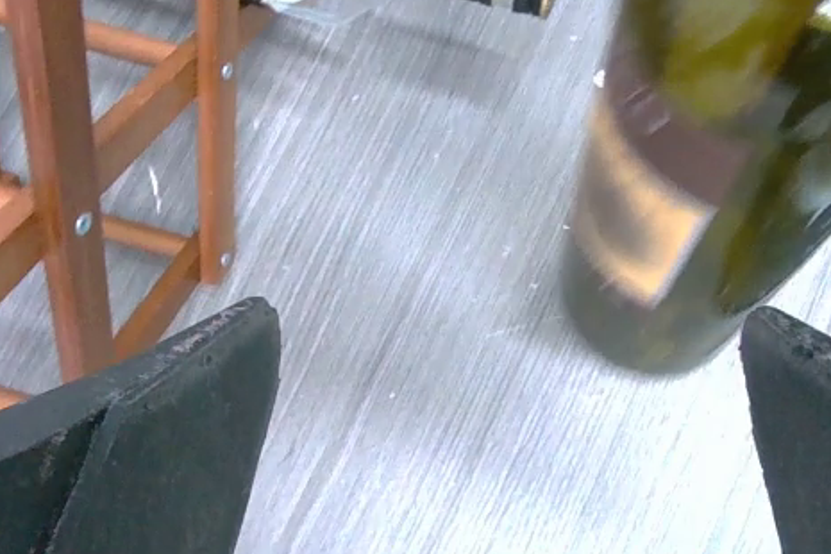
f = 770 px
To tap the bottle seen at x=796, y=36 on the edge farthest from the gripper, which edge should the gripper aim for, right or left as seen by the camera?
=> right
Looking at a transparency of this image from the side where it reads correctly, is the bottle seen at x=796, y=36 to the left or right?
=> right
